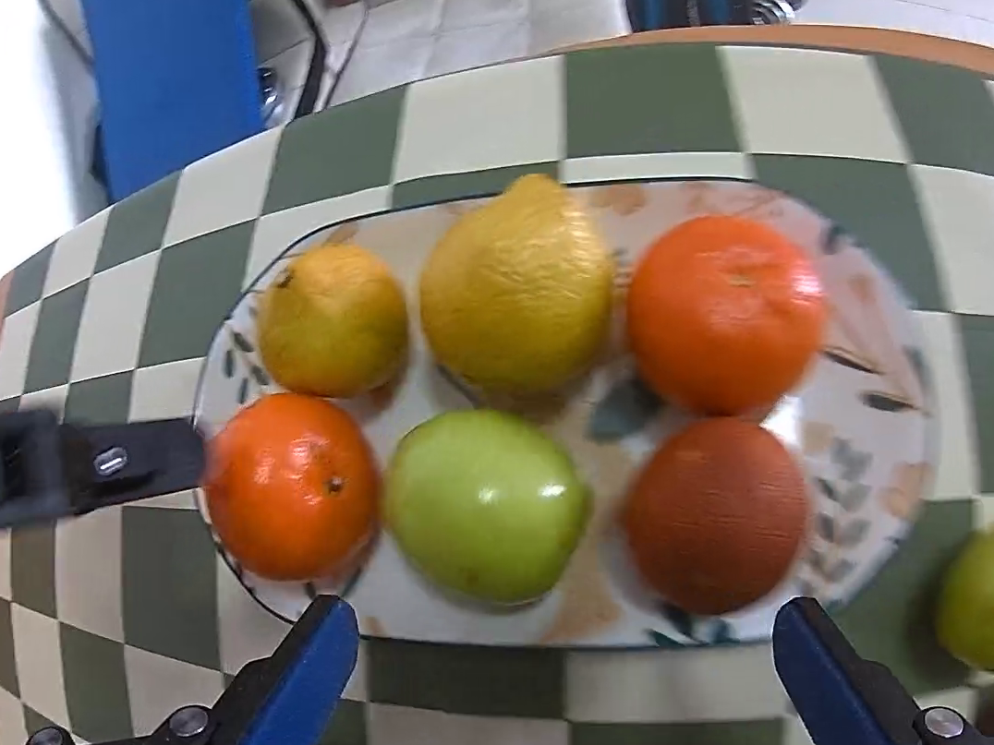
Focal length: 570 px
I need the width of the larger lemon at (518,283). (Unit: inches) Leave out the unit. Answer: 2.3
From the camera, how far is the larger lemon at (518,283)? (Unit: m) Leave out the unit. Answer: 0.151
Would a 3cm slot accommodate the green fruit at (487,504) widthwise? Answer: No.
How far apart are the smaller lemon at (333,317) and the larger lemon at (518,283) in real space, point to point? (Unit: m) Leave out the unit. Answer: 0.059
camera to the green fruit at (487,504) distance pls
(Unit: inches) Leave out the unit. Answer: 5.9
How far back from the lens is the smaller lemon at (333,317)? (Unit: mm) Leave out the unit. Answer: 162
